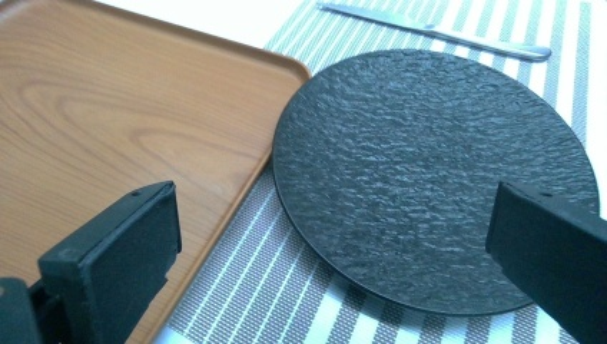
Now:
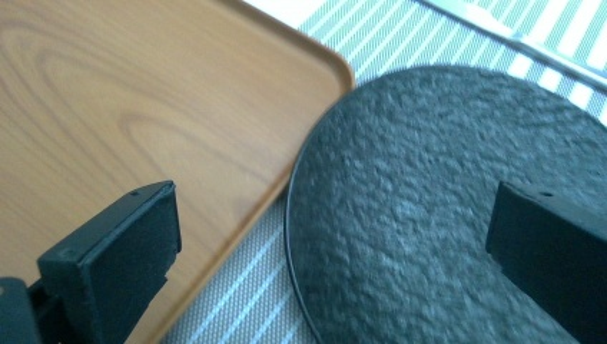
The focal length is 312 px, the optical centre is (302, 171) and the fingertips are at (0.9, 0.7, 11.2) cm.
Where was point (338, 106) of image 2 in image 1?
[300, 92]
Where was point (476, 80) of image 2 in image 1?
[401, 59]
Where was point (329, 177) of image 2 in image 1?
[303, 142]
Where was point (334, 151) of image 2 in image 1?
[303, 123]
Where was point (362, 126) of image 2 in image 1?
[322, 104]
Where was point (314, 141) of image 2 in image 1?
[286, 118]
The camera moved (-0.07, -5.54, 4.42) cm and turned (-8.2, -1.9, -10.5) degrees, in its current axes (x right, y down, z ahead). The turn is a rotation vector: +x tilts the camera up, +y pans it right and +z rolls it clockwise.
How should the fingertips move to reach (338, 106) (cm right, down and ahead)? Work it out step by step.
Same point in image 1: (300, 92)
Lens distortion: small
With the camera's turn undone = (300, 92) rotated by (8.2, 1.9, 10.5) degrees = (330, 44)
Shift in y = 44 - 106 = -62 px
Pixels from centre = 44 - 171 = -127 px
Depth = (focal length × move down - pixels from centre × move ahead) / shift = (312 × (-5.54) - (-127) × 4.42) / (-62) = (-1728.48 - (-561.34)) / (-62) = -1167.14 / (-62) = 18.8 cm
Right of the camera = (x - centre x) × depth / focal length = (338 - 302) × 18.8 / 312 = 2.2 cm
Down from the camera = (y - centre y) × depth / focal length = (106 - 171) × 18.8 / 312 = -3.9 cm
Offset = (right, down, depth) - fingertips = (2.2, -3.9, 18.8) - (0.9, 0.7, 11.2) = (1.3, -4.6, 7.6) cm
Between the fingers? no
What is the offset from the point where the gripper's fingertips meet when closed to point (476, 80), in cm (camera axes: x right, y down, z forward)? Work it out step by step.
Same point in image 1: (401, 59)
Lens distortion: small
With the camera's turn undone = (401, 59) rotated by (8.2, 1.9, 10.5) degrees = (443, 27)
Shift in y = 27 - 80 = -53 px
Pixels from centre = 27 - 171 = -144 px
Depth = (focal length × move down - pixels from centre × move ahead) / shift = (312 × (-5.54) - (-144) × 4.42) / (-53) = (-1728.48 - (-636.48)) / (-53) = -1092 / (-53) = 20.6 cm
Right of the camera = (x - centre x) × depth / focal length = (476 - 302) × 20.6 / 312 = 11.5 cm
Down from the camera = (y - centre y) × depth / focal length = (80 - 171) × 20.6 / 312 = -6.0 cm
Offset = (right, down, depth) - fingertips = (11.5, -6.0, 20.6) - (0.9, 0.7, 11.2) = (10.6, -6.7, 9.4) cm
Between the fingers? no
